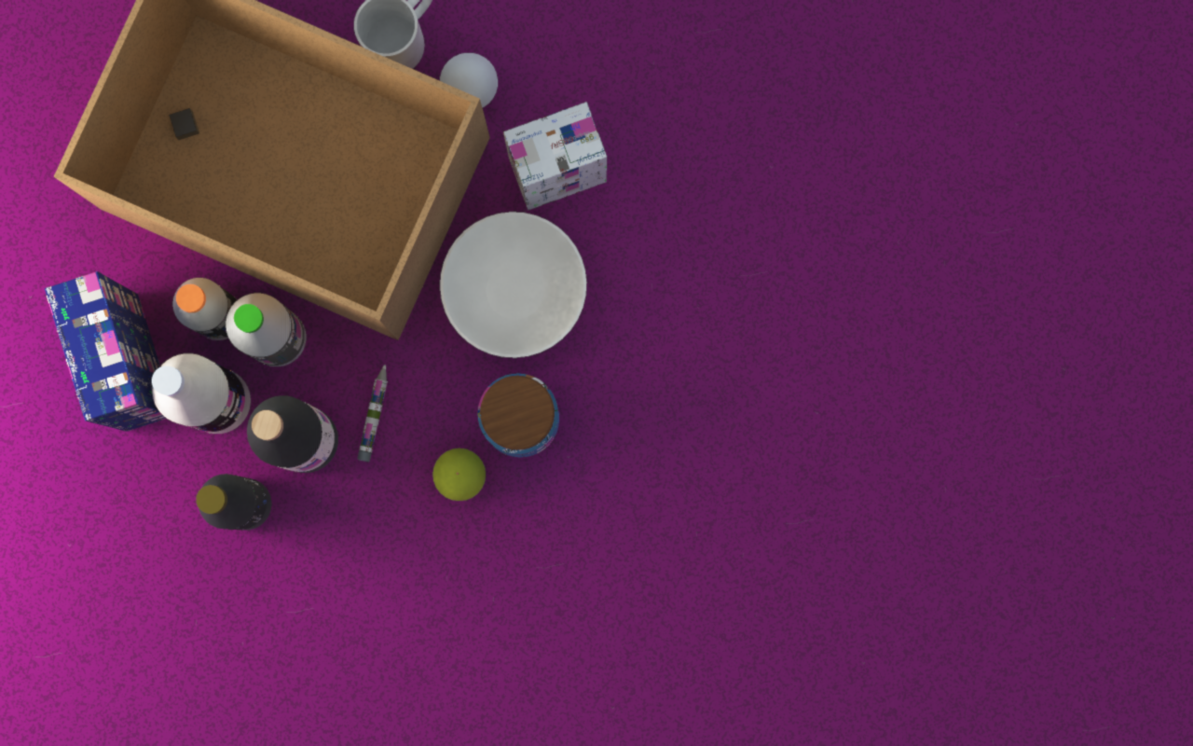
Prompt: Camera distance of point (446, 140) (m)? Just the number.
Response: 2.54

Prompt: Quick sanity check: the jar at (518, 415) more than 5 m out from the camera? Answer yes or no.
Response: No

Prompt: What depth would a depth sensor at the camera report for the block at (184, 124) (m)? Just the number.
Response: 2.52

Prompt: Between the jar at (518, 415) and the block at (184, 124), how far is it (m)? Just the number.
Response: 0.53

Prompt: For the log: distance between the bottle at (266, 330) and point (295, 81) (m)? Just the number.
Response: 0.36

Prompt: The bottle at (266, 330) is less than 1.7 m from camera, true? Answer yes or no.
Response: No

